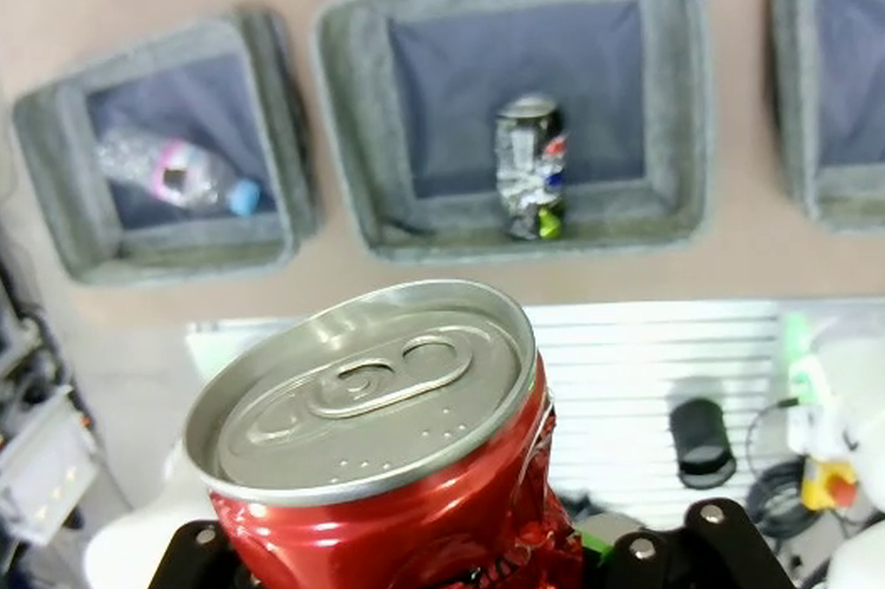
- Starting above the crushed red can at pixel x=372, y=450, does the gripper need to move left in the image to reach the dark can at pixel x=531, y=134?
- No
- If this camera image were flipped horizontally once, which side of the crushed red can at pixel x=372, y=450 would the dark can at pixel x=531, y=134 be on: left or right?
- Left
- To focus on the dark can at pixel x=531, y=134 instead of the crushed red can at pixel x=372, y=450, should a photographer set the lens nearer or farther?
- Farther
- Does reaching the crushed red can at pixel x=372, y=450 with the camera take a longer move than reaching the dark can at pixel x=531, y=134?
- No
